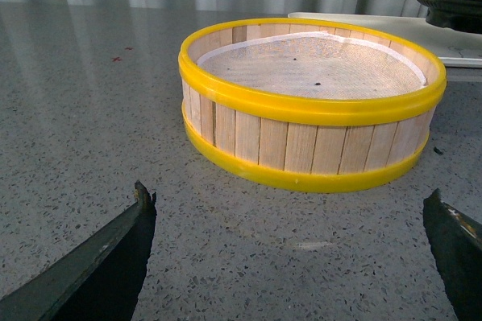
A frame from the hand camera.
Forward gap along the gripper's pointing direction between gripper tips and the steamer basket near [280, 140]? Use meters.
Answer:
0.096
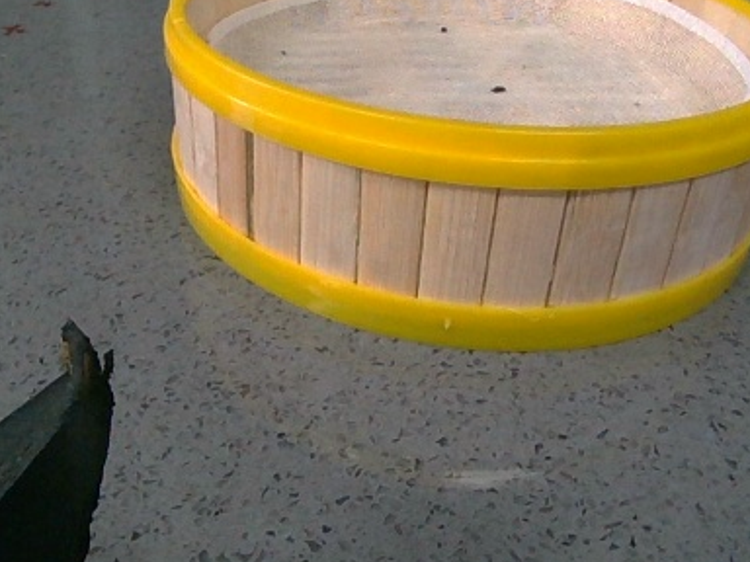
Forward gap along the gripper's pointing direction between gripper tips and the steamer basket near [401, 223]? Use meters.
Answer:
0.098
